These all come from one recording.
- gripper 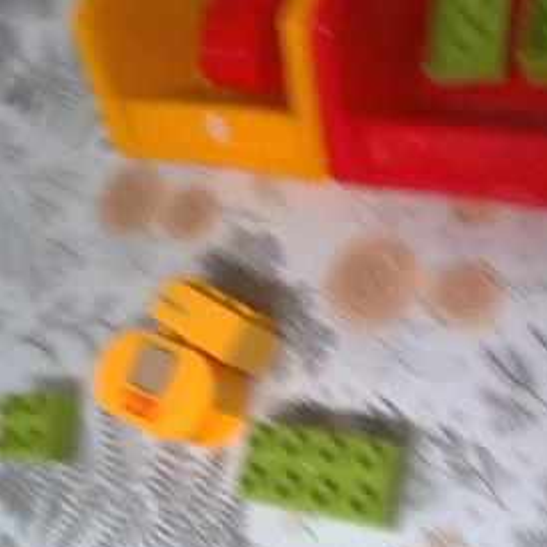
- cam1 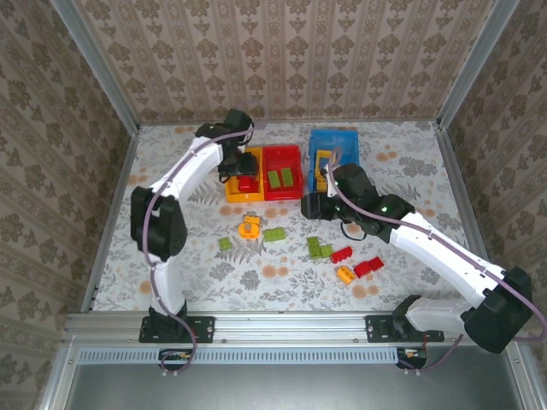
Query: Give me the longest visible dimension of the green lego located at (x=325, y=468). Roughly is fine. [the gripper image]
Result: 65 mm
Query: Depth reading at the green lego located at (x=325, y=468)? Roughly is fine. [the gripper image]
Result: 297 mm
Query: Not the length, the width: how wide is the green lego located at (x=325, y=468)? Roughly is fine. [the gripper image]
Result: 34 mm
